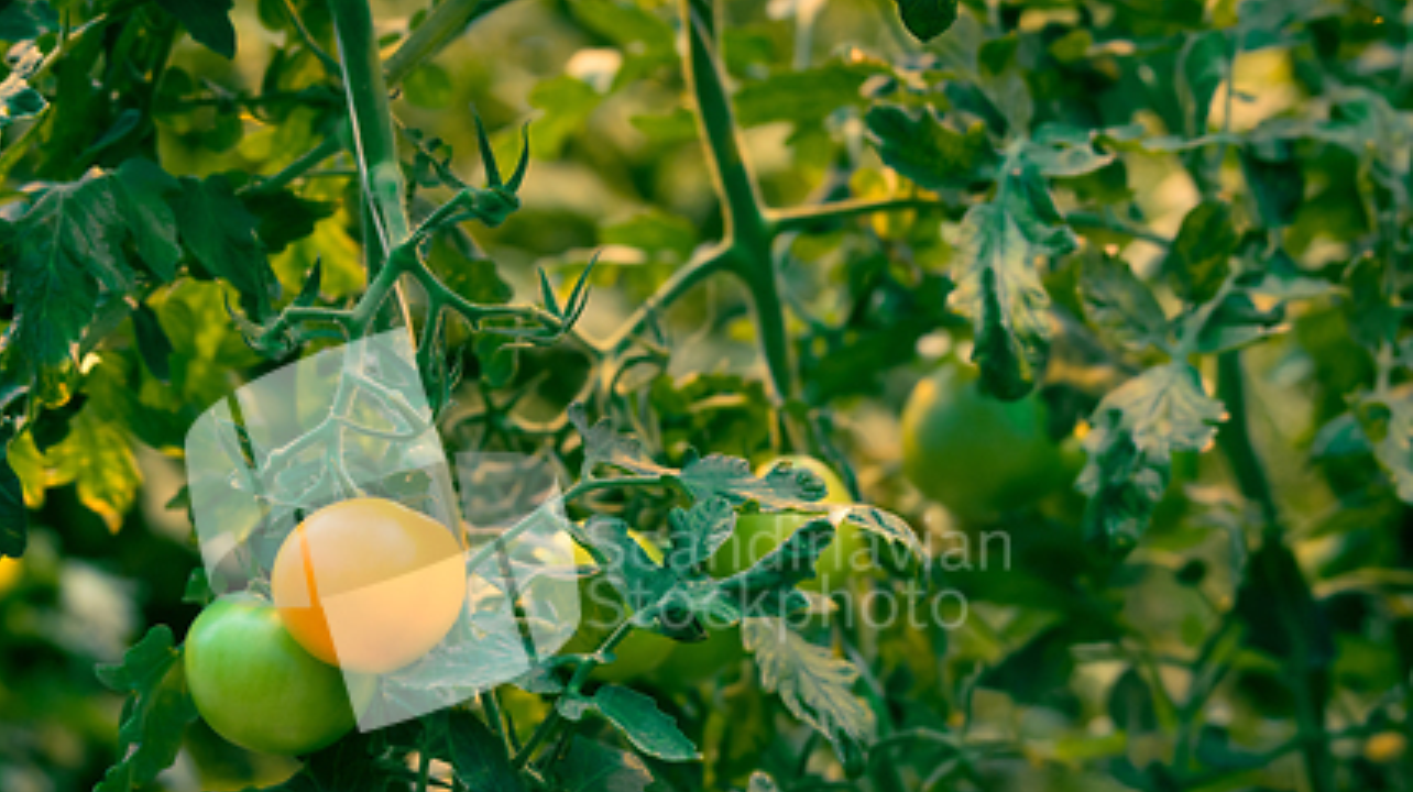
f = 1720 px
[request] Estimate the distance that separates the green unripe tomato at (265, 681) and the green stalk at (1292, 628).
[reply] The distance is about 54.6 centimeters.
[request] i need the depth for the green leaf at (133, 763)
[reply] The depth is 57.3 centimeters.
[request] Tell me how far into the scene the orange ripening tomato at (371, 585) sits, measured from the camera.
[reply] Somewhere near 52.2 centimeters.
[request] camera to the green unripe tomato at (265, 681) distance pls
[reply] Estimated at 54.7 centimeters.
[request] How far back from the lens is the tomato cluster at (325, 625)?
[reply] 54.1 centimeters from the camera.
